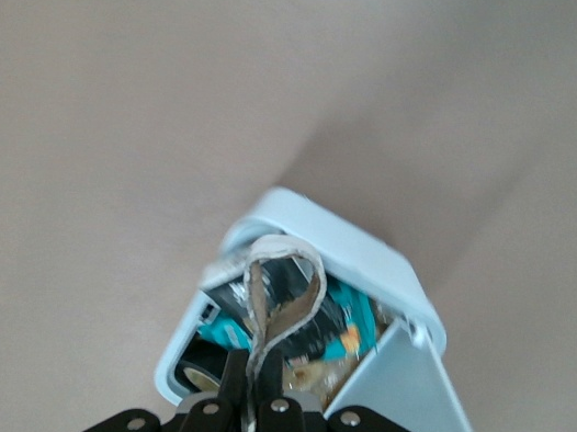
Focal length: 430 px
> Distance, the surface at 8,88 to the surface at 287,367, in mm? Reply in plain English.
As the crow flies, the surface at 8,88 to the surface at 287,367 is 330 mm.
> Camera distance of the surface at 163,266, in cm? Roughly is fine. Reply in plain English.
The estimated depth of the surface at 163,266 from the camera is 39 cm.
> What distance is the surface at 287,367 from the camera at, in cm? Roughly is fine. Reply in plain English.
The surface at 287,367 lies at roughly 27 cm from the camera.
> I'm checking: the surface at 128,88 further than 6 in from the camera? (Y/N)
Y.
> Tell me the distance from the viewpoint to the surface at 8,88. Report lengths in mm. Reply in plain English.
Measured from the camera, the surface at 8,88 is 359 mm away.
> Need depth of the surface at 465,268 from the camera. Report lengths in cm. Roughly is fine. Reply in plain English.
The z-distance from the camera to the surface at 465,268 is 36 cm.
